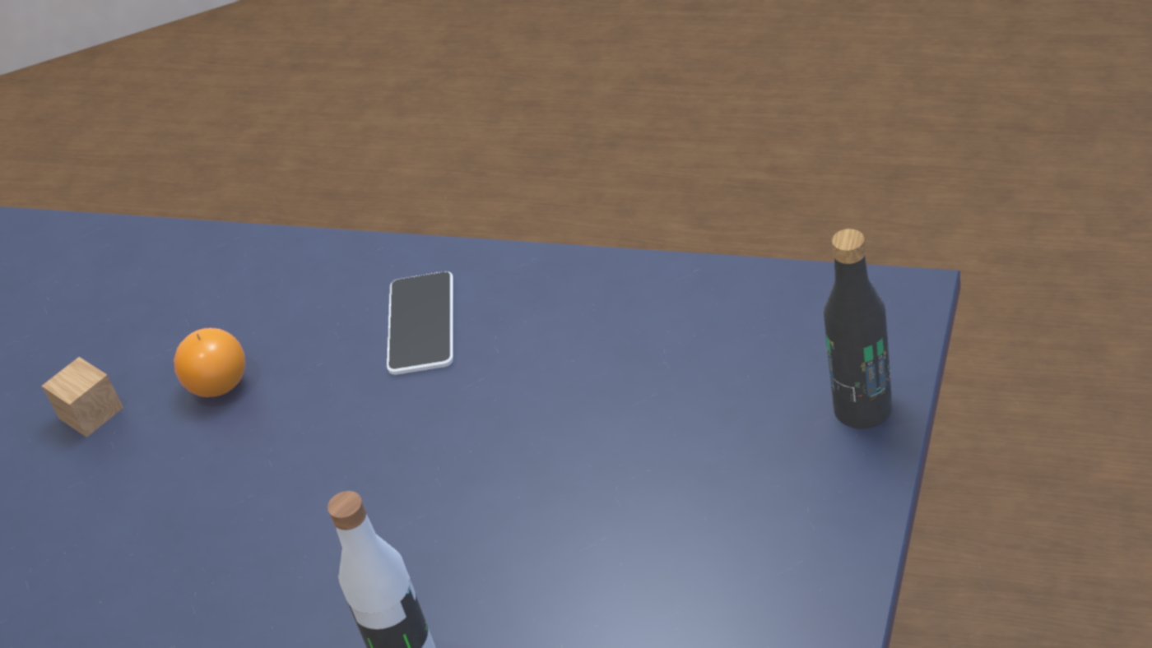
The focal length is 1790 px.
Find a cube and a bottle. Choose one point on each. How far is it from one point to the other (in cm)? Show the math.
Cube: at (82, 396), depth ~ 198.0 cm
Bottle: at (857, 339), depth ~ 173.1 cm
Difference across the image ~ 82.0 cm
Depth difference = 198.0 - 173.1 = 24.9 cm
Straight-line distance = sqrt(difference across the image**2 + depth difference**2) = sqrt(82.0**2 + 24.9**2) = 85.7 cm
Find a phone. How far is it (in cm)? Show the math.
Position in the image: (420, 323)
Edge pixels: (388, 322), (452, 322)
Apparent size = 452 - 388 = 64 px
True size ~ 7.6 cm
Depth = focal length * true size / apparent size = 1790 * 7.6 / 64 = 212.6 cm
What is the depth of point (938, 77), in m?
3.336
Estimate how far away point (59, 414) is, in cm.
202.3
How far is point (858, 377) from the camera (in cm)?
176.8
